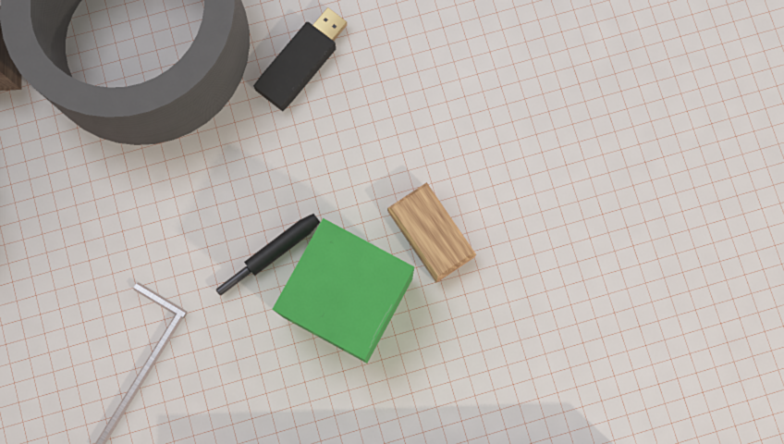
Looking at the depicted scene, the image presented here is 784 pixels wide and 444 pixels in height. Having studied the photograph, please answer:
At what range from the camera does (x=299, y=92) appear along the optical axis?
479 mm

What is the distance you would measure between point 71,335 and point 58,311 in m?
0.013

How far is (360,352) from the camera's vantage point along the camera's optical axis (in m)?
0.416

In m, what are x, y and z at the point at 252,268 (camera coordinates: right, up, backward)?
(-0.064, -0.021, -0.458)

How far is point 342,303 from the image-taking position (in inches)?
16.50

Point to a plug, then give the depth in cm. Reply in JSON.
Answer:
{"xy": [273, 251], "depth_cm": 45.9}

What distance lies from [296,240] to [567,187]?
129mm

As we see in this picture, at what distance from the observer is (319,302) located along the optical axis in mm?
419

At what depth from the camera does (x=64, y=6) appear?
0.476 meters

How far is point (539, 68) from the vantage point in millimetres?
483

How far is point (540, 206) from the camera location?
1.546 ft

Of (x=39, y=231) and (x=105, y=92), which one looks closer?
(x=105, y=92)

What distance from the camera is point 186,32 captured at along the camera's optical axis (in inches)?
19.14

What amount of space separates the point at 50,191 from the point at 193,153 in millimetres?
69

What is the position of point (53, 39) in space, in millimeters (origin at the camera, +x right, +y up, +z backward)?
(-157, 85, -467)

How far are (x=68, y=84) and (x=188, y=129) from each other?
6.0cm

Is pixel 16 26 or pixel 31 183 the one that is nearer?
pixel 16 26
